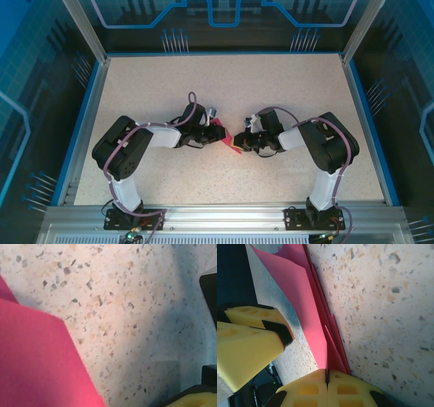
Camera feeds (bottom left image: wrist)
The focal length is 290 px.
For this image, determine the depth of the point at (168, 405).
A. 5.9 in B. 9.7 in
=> A.
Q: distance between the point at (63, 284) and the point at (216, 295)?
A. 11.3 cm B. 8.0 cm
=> B.
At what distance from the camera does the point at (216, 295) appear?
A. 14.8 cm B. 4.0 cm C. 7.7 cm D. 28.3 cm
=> A.
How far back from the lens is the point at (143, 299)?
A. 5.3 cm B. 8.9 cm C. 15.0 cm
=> C.
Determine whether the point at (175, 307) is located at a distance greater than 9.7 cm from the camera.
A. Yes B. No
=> A.
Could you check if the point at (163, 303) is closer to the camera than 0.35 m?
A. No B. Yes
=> B.
